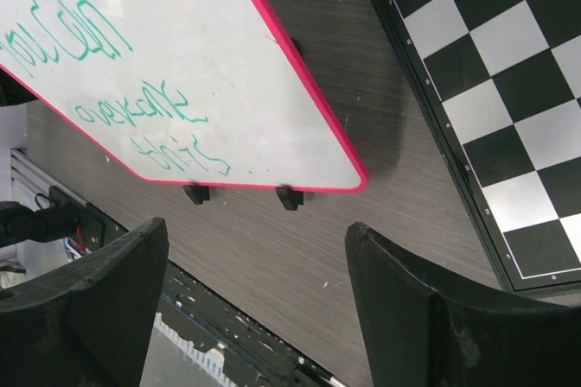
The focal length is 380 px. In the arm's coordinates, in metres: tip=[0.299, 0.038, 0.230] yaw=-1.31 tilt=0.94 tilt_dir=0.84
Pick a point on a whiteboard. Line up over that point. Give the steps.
Whiteboard: at (154, 53)
Spot straight below the gripper: (408, 178)
Gap right in the picture ≈ -0.142 m
Gap up in the picture ≈ 0.096 m
Picture right, in the arm's axes = (cos(yaw), sin(yaw)) = (cos(-1.31), sin(-1.31)) = (0.258, -0.966)
Picture up, in the arm's axes = (-sin(yaw), cos(yaw)) = (0.966, 0.258)
Move = gap right × picture right + gap up × picture up = -0.142 × (0.258, -0.966) + 0.096 × (0.966, 0.258) = (0.056, 0.162) m
Goal = tip + move = (0.299, 0.038) + (0.056, 0.162) = (0.355, 0.200) m
Distance to move = √(0.056² + 0.162²) = 0.171 m
Already lined up (within 0.02 m)? 0.171 ≥ 0.02, so no
